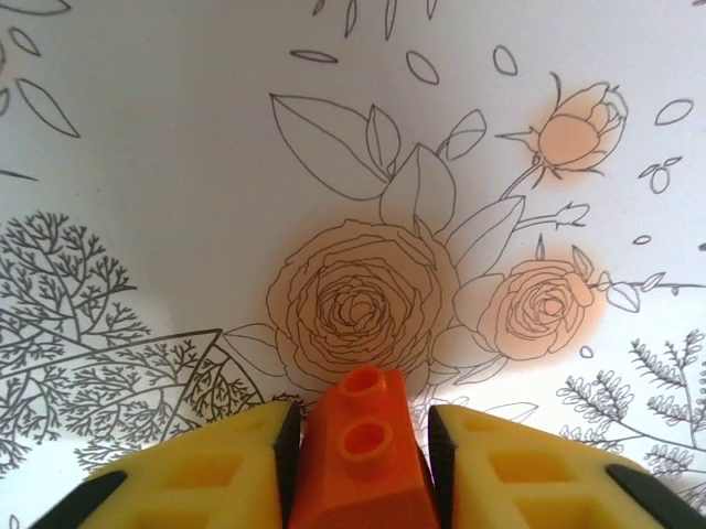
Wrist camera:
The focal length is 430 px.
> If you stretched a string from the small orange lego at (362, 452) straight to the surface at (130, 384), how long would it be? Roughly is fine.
5 centimeters
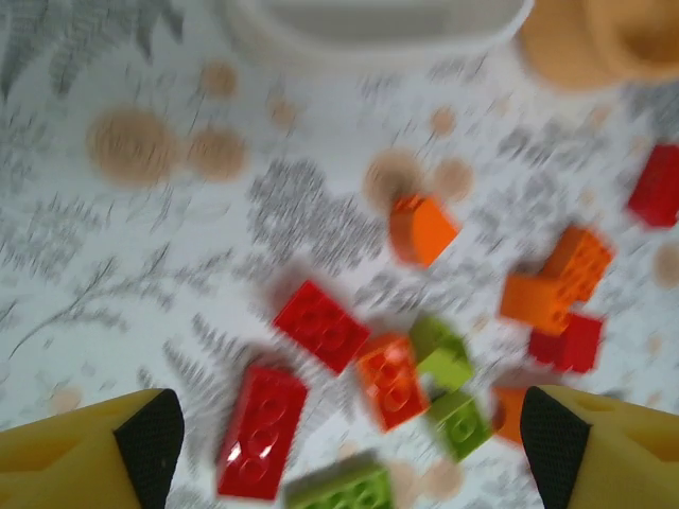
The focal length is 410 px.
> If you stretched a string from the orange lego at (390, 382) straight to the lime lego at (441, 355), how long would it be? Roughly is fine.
3 centimeters
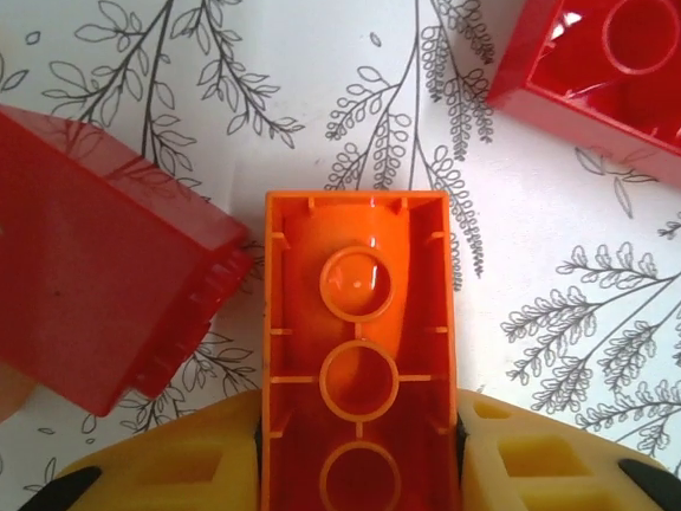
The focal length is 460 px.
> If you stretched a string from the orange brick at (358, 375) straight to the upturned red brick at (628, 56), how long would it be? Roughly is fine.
7 centimeters
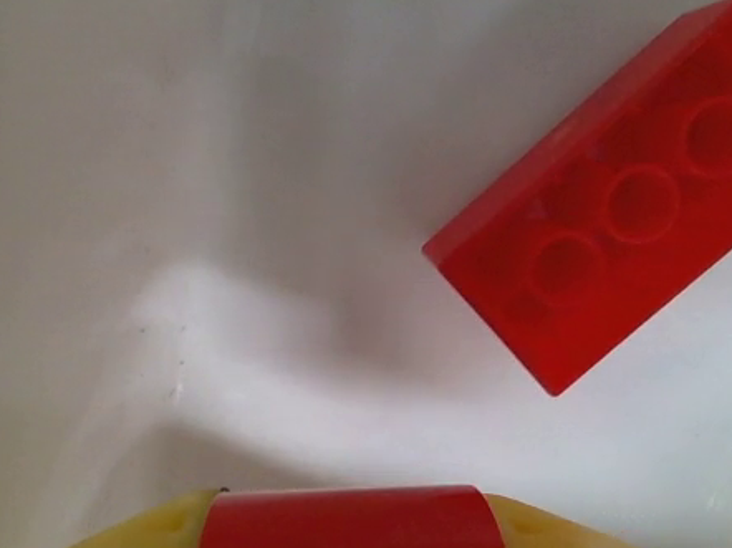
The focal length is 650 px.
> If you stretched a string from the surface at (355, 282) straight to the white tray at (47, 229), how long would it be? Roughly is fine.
6 centimeters
